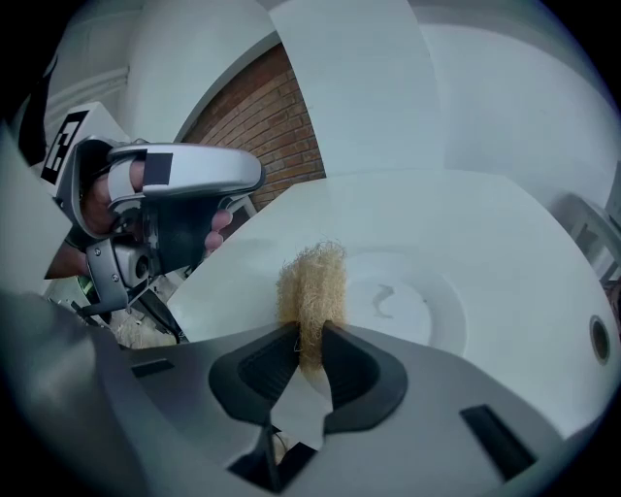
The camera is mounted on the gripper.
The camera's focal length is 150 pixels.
Along the camera's viewing axis, the tan scrubber at [311, 286] is 10.6cm out.
The surface at [277, 223] sits 33.9cm from the camera.
From the camera's viewpoint, the closer of the surface at [364, 183] and the surface at [271, 197] is the surface at [364, 183].
